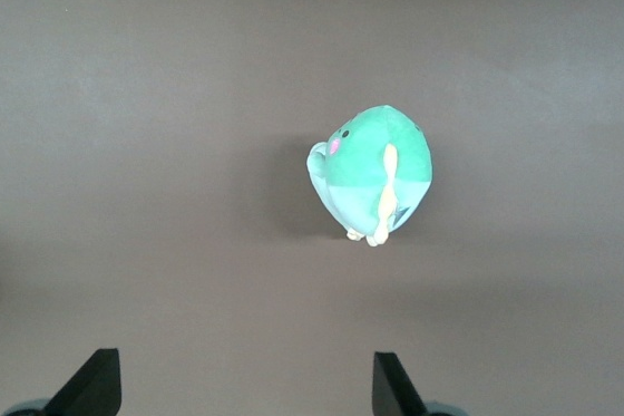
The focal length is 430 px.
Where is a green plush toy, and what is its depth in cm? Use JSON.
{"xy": [371, 172], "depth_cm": 39.0}
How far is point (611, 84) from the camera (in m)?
0.547
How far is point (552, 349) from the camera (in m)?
0.593
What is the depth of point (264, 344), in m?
0.603
